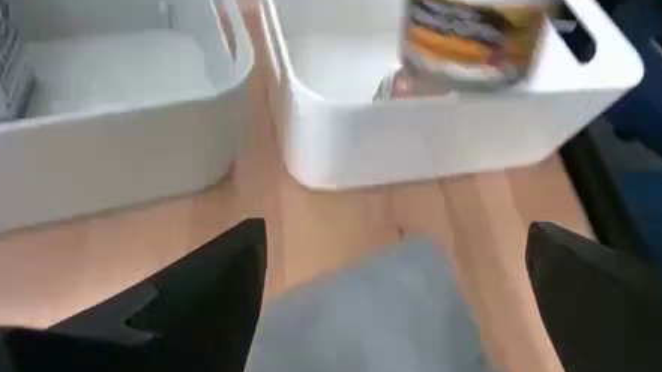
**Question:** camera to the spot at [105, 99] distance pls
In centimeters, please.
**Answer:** ~27.6 cm

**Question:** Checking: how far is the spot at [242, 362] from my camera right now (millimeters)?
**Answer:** ~93 mm

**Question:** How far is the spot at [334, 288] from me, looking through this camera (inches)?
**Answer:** ~9.1 in

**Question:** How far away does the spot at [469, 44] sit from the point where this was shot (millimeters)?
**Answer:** ~127 mm

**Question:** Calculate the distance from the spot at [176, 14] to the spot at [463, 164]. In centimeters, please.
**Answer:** ~19.5 cm

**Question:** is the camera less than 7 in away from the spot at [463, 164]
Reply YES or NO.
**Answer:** NO

